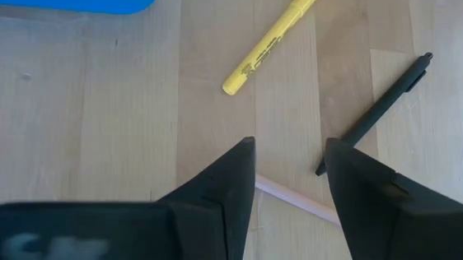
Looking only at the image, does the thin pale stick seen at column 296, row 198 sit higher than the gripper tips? No.
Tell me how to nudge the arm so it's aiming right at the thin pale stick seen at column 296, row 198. 1.0 cm right and 5.1 cm down to line up with the thin pale stick seen at column 296, row 198.
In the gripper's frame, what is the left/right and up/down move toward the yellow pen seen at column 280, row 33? The alignment correction needed for the yellow pen seen at column 280, row 33 in the tool frame is 0.1 cm right and 4.3 cm up.
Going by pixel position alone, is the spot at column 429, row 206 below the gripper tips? Yes.
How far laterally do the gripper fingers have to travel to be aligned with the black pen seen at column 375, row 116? Best guess: 7.0 cm right.
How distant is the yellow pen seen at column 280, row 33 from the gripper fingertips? Looks like 9.3 cm.
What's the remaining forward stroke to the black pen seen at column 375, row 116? 8.2 cm or so.
